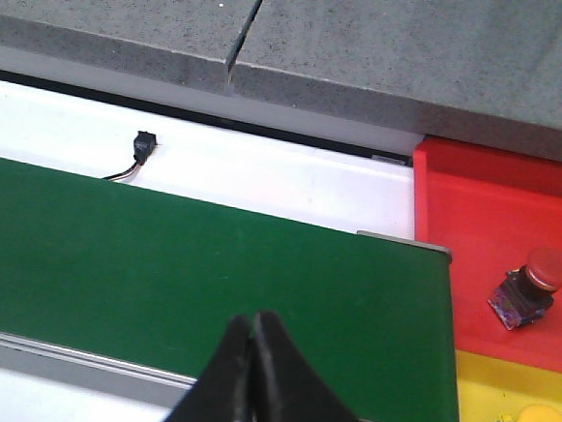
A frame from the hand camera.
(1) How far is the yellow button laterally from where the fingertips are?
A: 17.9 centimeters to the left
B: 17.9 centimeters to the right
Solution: B
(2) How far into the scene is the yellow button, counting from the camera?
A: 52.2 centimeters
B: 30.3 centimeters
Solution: B
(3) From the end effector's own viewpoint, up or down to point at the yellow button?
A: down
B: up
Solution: A
